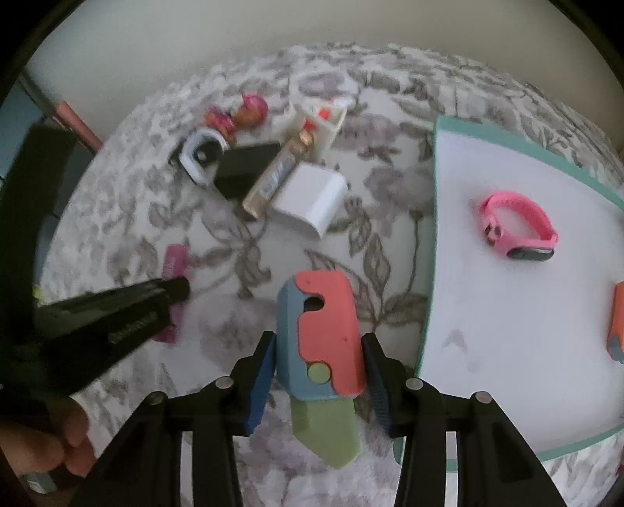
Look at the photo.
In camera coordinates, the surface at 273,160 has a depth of 144 mm.
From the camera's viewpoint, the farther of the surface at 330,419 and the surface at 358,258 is the surface at 358,258.
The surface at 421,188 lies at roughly 159 mm from the camera.
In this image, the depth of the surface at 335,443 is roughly 87 mm.
